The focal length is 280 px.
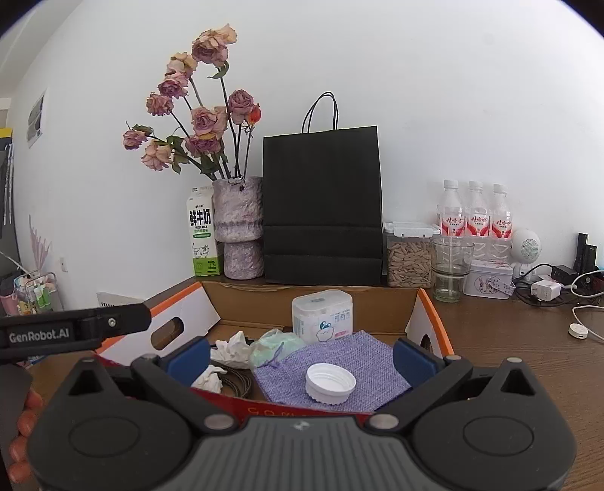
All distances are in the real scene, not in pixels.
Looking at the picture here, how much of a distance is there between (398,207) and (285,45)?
1.709 feet

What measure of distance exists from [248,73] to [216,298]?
608 mm

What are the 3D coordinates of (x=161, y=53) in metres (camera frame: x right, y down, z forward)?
(-0.498, -0.770, 0.663)

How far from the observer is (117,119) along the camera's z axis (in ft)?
2.584

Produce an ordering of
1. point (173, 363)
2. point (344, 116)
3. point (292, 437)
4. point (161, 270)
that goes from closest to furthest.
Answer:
1. point (292, 437)
2. point (173, 363)
3. point (344, 116)
4. point (161, 270)

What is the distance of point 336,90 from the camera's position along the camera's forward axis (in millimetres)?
566

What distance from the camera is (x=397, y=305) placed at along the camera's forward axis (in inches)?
14.06

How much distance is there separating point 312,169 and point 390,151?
0.193m

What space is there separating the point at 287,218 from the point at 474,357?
1.436ft

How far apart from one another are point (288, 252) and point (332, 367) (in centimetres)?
38.9

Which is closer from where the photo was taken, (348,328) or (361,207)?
(348,328)

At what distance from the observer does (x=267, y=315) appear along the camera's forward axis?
1.335ft

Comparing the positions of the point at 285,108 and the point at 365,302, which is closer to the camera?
the point at 365,302

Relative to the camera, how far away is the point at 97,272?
1.036 meters

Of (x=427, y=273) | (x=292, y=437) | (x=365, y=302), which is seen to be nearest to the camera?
(x=292, y=437)

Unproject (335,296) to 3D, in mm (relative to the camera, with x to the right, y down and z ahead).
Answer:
(36, 26, 305)

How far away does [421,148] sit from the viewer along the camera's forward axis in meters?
0.549

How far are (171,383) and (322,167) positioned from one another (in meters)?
0.529

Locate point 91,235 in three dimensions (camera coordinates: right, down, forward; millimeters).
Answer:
(-946, -165, 990)

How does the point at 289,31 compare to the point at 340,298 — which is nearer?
the point at 340,298

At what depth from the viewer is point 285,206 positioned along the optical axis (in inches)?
22.68

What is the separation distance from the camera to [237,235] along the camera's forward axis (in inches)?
24.34

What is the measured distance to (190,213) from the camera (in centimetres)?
66.3
